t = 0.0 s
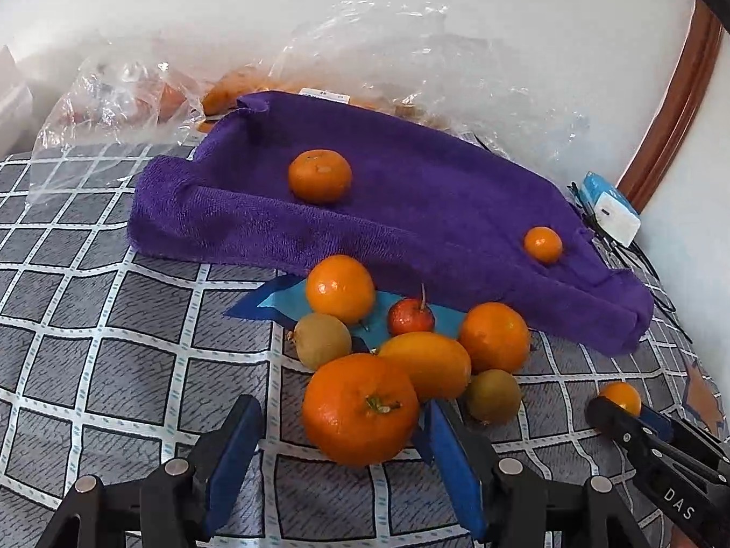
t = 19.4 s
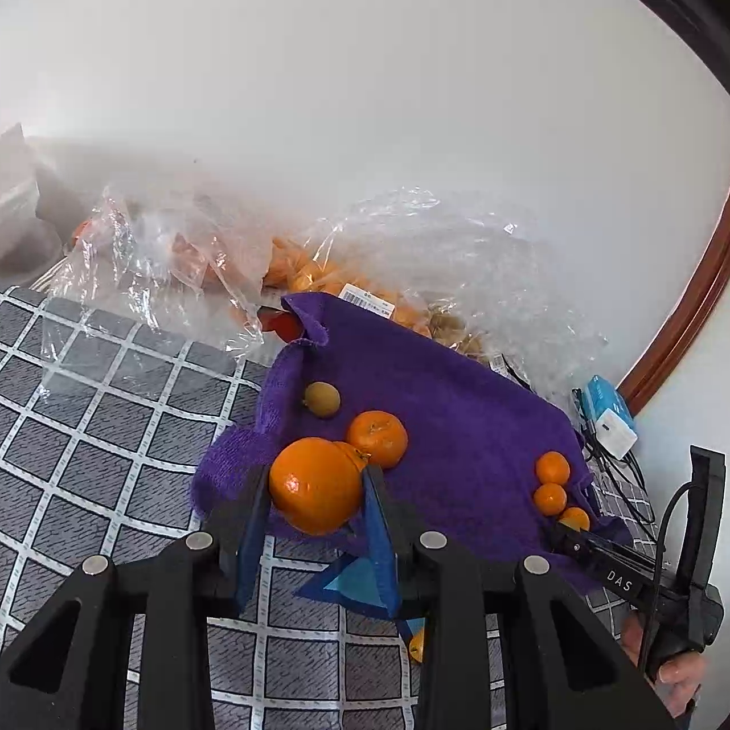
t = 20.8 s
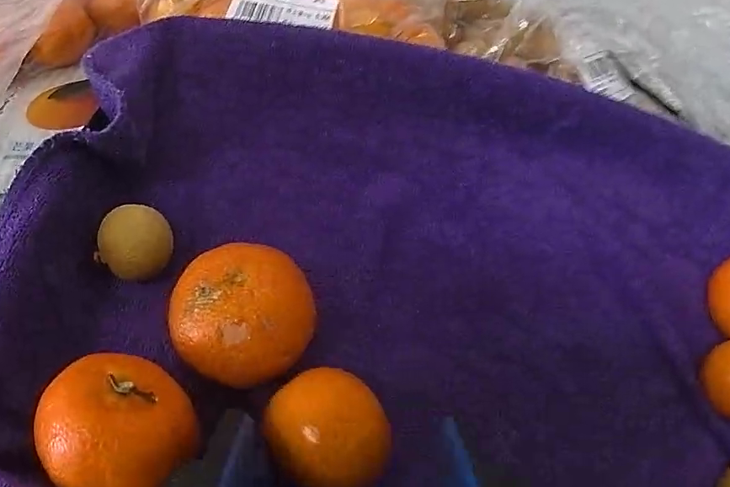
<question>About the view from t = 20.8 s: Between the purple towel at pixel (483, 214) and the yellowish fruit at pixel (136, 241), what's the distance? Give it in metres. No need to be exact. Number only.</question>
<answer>0.13</answer>
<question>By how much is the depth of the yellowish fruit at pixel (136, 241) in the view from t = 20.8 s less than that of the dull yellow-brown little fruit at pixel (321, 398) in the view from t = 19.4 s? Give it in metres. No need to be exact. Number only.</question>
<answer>0.09</answer>
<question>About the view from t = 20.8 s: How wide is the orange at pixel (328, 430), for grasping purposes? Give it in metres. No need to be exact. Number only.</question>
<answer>0.03</answer>
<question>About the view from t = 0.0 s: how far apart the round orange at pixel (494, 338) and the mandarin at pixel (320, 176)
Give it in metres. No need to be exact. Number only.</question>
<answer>0.14</answer>
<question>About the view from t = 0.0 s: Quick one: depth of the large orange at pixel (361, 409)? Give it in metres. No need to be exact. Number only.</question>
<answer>0.10</answer>
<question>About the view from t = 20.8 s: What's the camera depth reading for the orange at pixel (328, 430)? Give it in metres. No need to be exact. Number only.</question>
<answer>0.12</answer>
